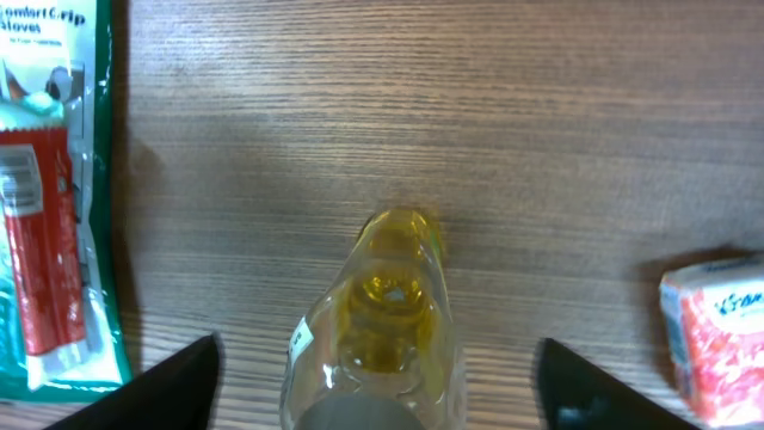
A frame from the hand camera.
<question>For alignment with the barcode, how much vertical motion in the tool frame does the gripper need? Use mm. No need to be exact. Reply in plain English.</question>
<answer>Approximately 16 mm up.</answer>
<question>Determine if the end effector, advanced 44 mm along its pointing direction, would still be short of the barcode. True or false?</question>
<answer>True</answer>
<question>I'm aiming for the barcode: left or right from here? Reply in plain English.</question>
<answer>Left for the barcode.</answer>
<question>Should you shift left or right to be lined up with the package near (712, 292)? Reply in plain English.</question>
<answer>Right, that's it.</answer>
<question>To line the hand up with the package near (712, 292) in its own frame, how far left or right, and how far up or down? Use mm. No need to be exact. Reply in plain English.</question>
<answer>Shift 151 mm right and 33 mm down.</answer>
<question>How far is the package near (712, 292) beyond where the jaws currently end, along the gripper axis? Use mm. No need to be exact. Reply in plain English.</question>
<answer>Approximately 72 mm.</answer>
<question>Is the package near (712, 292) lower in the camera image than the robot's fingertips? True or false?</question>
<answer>False.</answer>
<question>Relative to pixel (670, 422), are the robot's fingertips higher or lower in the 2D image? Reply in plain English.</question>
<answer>The robot's fingertips are higher in the 2D image.</answer>
